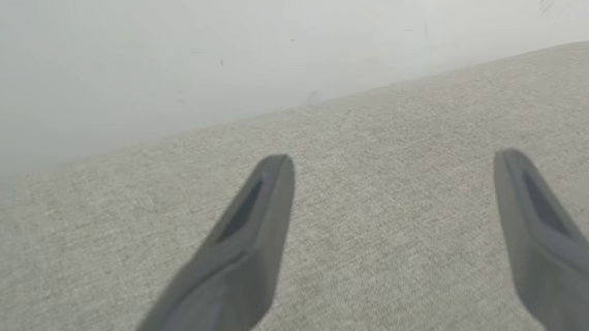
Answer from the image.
1. Is it the case that the spot at pixel (128, 228) lies farther from the camera than the spot at pixel (374, 328)? Yes or no?
Yes
2. Is it the case that the spot at pixel (427, 146) lies farther from the camera than the spot at pixel (529, 244)? Yes or no?
Yes
3. Is it the case that the spot at pixel (441, 151) lies farther from the camera than the spot at pixel (1, 142)? Yes or no?
No
4. depth from camera for the spot at pixel (262, 60)
(in centimeters)
Approx. 48.7 cm
5. How much is the distance from the spot at pixel (374, 328) to the spot at pixel (529, 244) (centimeters)?
Approx. 10.6 cm
6. Find the distance between the spot at pixel (128, 228) and the spot at pixel (262, 60). (in centimeters)
Approx. 28.9 cm
